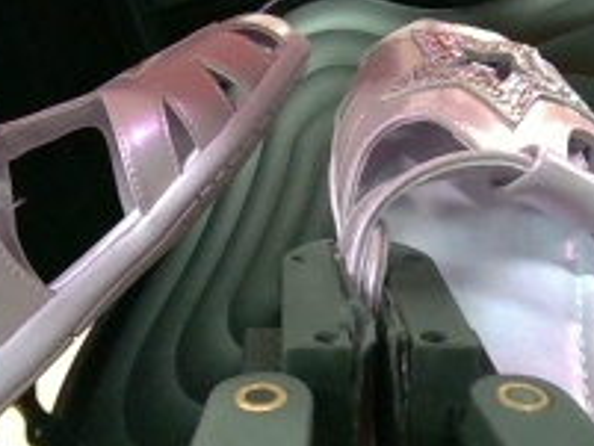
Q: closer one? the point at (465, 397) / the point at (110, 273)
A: The point at (465, 397).
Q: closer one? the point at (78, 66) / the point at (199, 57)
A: The point at (199, 57).
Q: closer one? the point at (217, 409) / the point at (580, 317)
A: The point at (217, 409).
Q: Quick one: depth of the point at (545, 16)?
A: 271 millimetres.
